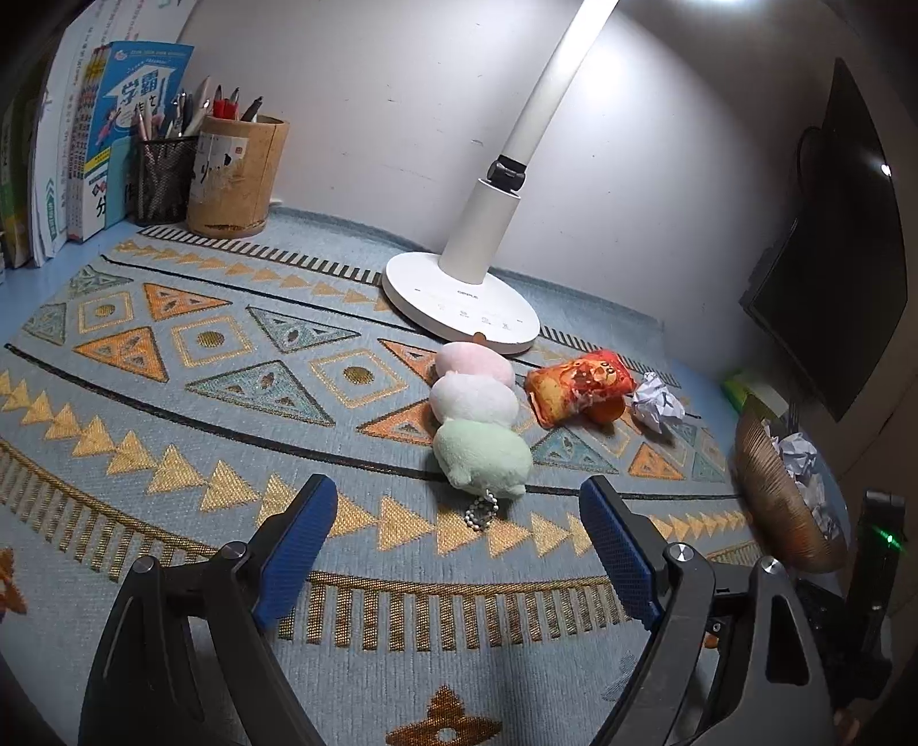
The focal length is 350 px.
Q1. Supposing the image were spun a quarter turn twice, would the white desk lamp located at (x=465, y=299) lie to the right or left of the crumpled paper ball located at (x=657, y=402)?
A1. Right.

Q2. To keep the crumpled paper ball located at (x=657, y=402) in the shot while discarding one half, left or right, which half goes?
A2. Left.

